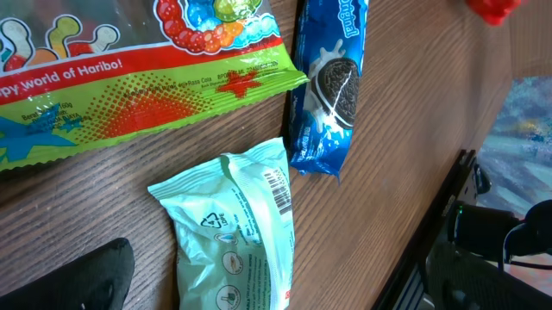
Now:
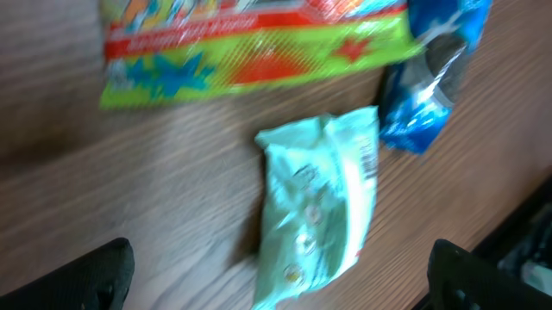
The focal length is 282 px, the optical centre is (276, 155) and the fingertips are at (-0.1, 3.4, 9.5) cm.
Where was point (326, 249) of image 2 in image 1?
[252, 299]
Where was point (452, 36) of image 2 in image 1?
[340, 61]
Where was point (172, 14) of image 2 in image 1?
[3, 62]
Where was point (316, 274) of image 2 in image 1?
out of view
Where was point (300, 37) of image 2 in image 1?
[178, 76]
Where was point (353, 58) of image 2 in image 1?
[241, 92]
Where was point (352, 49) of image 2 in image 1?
[238, 83]
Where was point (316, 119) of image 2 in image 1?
[218, 159]
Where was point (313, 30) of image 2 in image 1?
[191, 67]
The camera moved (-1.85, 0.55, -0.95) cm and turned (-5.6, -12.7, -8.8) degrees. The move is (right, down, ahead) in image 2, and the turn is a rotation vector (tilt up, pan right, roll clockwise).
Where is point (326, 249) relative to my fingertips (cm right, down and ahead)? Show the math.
Same point in image 1: (252, 299)
Lens distortion: small
Without the rotation = (252, 299) rotated by (5.6, 12.7, 8.8) degrees = (295, 265)
Disparity in x = 295 − 326 = -31 px
Pixels from centre = 295 − 276 = 19 px
Depth = (focal length × move right − pixels from centre × move ahead) ÷ disparity = (282 × (-1.85) − 19 × (-0.95)) ÷ (-31) = (-521.7 − (-18.05)) ÷ (-31) = -503.65 ÷ (-31) = 16.2 cm
Right of the camera = (x − centre x) × depth ÷ focal length = (326 − 276) × 16.2 ÷ 282 = 2.9 cm
Down from the camera = (y − centre y) × depth ÷ focal length = (249 − 155) × 16.2 ÷ 282 = 5.4 cm
Offset = (right, down, depth) − fingertips = (2.9, 5.4, 16.2) − (-0.1, 3.4, 9.5) = (3.0, 2.0, 6.7) cm
Between the fingers? no
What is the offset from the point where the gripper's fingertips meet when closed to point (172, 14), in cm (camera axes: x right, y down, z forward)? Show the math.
Same point in image 1: (3, 62)
Lens distortion: small
Without the rotation = (3, 62) rotated by (5.6, 12.7, 8.8) degrees = (112, 16)
Disparity in x = 112 − 172 = -60 px
Pixels from centre = 112 − 276 = -164 px
Depth = (focal length × move right − pixels from centre × move ahead) ÷ disparity = (282 × (-1.85) − (-164) × (-0.95)) ÷ (-60) = (-521.7 − 155.8) ÷ (-60) = -677.5 ÷ (-60) = 11.3 cm
Right of the camera ≈ -4.2 cm
Down from the camera ≈ -5.8 cm
Offset = (right, down, depth) − fingertips = (-4.2, -5.8, 11.3) − (-0.1, 3.4, 9.5) = (-4.1, -9.2, 1.8) cm
Between the fingers? no
